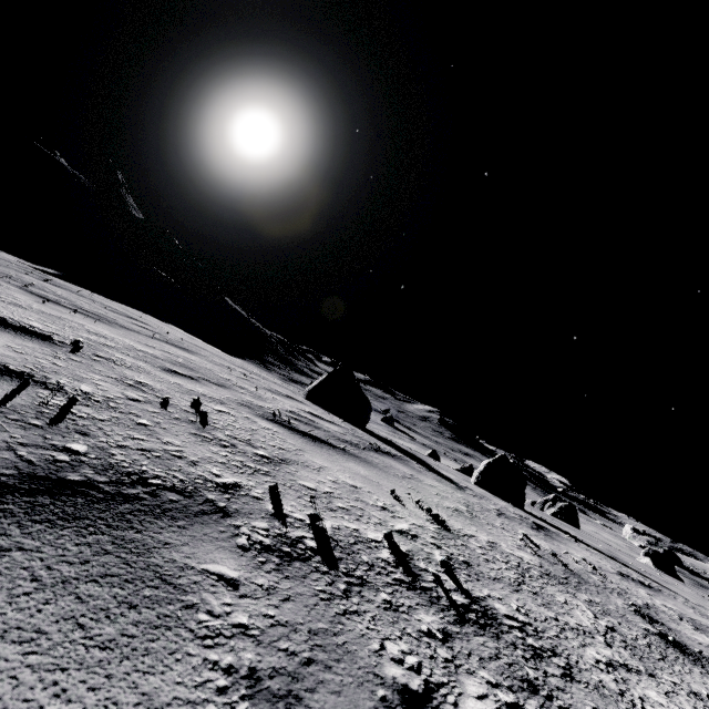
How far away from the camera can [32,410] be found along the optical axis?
1331 millimetres

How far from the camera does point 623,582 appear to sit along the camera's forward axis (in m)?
3.35

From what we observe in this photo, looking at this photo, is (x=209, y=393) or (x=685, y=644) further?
(x=209, y=393)

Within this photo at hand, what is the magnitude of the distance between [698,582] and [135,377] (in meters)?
46.9

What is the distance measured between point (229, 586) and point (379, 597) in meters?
0.49

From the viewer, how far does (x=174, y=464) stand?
1404 millimetres

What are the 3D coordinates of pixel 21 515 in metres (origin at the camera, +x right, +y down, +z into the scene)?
(-0.76, 0.37, 0.81)

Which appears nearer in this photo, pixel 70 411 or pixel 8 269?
pixel 70 411

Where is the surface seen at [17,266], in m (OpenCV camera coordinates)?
(-8.02, -2.09, 8.43)

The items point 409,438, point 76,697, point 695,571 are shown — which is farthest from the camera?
point 695,571

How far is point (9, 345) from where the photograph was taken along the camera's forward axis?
197 centimetres

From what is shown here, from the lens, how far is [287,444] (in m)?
2.57

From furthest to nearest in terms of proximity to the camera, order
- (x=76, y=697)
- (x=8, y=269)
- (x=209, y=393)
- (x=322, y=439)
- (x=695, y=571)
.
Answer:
(x=695, y=571), (x=8, y=269), (x=322, y=439), (x=209, y=393), (x=76, y=697)

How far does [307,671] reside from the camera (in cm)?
73

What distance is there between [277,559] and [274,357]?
50136mm

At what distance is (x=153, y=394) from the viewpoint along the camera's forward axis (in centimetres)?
225

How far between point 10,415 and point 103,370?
1.18 meters

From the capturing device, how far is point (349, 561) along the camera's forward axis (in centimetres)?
126

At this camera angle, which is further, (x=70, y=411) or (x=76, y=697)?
(x=70, y=411)

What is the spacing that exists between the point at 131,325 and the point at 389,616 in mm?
6802

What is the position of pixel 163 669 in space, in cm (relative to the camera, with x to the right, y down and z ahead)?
(-33, 54, 61)

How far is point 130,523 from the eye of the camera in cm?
94

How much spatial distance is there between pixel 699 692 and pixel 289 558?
6.02ft
